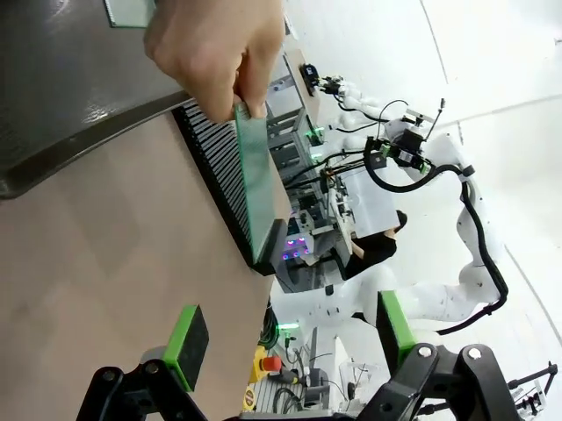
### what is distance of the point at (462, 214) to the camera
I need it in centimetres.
Looks like 84.1 cm.

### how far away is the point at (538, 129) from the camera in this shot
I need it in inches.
The camera is 143.3 in from the point at (538, 129).

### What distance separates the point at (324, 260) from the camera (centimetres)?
351.9 cm or so.

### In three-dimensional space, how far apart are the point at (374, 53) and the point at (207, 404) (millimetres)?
4249 mm

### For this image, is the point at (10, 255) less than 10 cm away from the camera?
no

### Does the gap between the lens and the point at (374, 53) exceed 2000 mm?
yes

